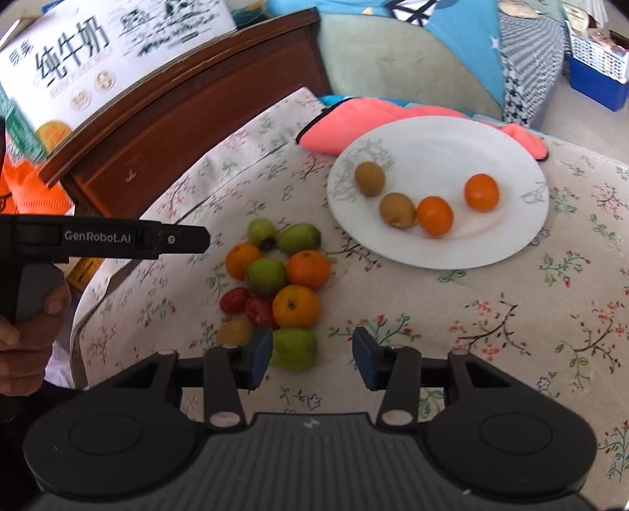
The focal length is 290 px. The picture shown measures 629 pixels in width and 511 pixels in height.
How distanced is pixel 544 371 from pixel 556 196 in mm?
173

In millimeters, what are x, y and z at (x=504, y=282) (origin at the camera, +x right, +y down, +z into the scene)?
(135, 13, 171)

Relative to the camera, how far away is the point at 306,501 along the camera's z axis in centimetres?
3.5

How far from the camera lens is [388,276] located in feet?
0.670

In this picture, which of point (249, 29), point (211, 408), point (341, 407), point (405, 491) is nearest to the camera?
point (405, 491)

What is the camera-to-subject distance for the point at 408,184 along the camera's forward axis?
0.819ft

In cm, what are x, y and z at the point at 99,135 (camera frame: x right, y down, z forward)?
(-25.2, -15.5, 25.8)

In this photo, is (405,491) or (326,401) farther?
(326,401)

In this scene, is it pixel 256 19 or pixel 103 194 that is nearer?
pixel 103 194

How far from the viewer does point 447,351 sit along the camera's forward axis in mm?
159

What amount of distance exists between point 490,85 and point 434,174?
208 mm

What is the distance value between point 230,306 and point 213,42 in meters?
0.372

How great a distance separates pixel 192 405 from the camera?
0.187m

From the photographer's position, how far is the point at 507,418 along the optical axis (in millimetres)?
48

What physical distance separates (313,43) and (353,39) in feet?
0.277

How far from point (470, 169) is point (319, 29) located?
38.6cm

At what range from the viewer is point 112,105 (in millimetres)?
253

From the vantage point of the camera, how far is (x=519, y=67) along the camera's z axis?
14.20 inches

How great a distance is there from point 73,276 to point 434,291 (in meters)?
0.577

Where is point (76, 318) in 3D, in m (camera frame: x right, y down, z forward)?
(-0.303, 0.071, 0.287)

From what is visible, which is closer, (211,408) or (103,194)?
(211,408)

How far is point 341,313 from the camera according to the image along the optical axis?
0.200 meters

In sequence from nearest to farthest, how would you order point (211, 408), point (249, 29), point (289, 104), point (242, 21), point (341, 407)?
point (211, 408)
point (341, 407)
point (249, 29)
point (289, 104)
point (242, 21)
